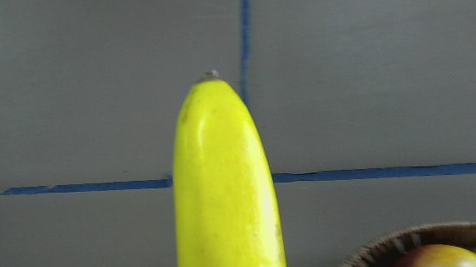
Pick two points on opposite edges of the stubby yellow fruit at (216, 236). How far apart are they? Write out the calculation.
Real size: about 3.4 cm
Endpoints: (177, 240), (280, 232)
Apparent size = sqrt((280 - 177)^2 + (240 - 232)^2) = 103 px
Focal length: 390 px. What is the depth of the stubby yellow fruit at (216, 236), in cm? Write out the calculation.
Distance = focal length * real size / apparent size = 390 * 3.4 / 103 = 12.9 cm
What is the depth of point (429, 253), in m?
0.308
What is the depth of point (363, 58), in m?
0.403
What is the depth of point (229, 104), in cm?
13.8
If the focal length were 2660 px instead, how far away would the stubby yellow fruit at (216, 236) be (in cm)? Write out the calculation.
Distance = focal length * real size / apparent size = 2660 * 3.4 / 103 = 87.8 cm
